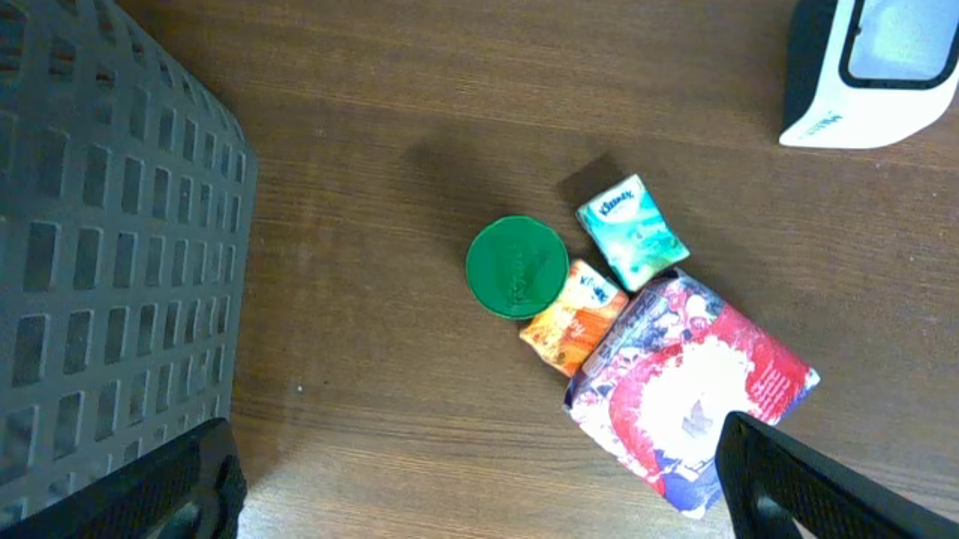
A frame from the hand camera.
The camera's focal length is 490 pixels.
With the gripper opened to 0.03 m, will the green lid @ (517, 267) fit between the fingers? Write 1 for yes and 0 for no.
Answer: 0
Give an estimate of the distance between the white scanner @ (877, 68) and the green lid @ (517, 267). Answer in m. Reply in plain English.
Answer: Looks like 0.274 m.
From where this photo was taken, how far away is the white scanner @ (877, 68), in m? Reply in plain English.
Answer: Approximately 0.319 m.
